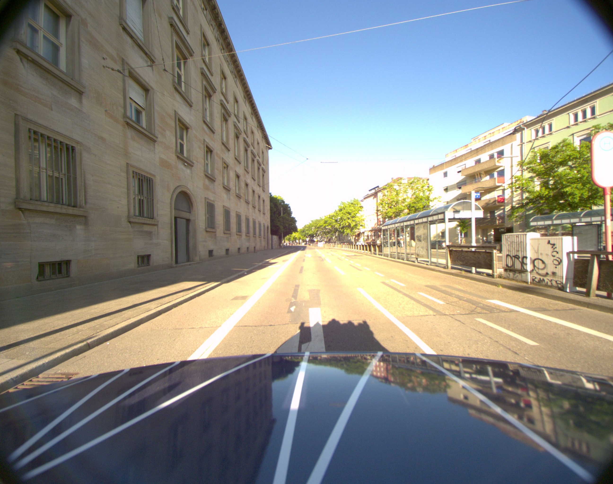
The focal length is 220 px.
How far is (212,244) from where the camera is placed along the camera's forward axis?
16.6 metres

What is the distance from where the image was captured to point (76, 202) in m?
6.92

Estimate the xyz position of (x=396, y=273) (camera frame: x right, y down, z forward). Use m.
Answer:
(4.22, 1.38, 10.22)

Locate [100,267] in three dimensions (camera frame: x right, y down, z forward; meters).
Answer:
(-7.41, 0.84, 7.71)

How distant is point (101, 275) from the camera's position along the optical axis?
7.71 meters

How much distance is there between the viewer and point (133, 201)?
916cm

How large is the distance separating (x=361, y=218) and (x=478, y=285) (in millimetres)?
57814

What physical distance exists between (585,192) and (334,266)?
2526cm

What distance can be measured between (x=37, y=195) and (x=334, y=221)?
6873 cm

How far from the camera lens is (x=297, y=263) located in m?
16.5

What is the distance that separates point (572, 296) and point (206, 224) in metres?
17.3

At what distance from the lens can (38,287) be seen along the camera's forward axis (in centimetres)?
591

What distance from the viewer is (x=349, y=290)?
728cm

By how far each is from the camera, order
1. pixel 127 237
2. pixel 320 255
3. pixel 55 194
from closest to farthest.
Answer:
pixel 55 194 → pixel 127 237 → pixel 320 255

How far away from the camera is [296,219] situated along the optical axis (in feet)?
202

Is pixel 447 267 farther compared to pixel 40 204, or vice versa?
pixel 447 267

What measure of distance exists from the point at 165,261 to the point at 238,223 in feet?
38.9

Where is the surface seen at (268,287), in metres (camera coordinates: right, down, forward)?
(-1.45, 1.61, 7.97)

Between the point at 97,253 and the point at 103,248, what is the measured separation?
0.30 metres

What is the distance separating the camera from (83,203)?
7.19 metres

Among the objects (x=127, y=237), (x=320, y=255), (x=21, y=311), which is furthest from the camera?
(x=320, y=255)

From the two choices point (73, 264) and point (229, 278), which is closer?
point (73, 264)

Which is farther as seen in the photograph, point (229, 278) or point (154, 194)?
point (154, 194)
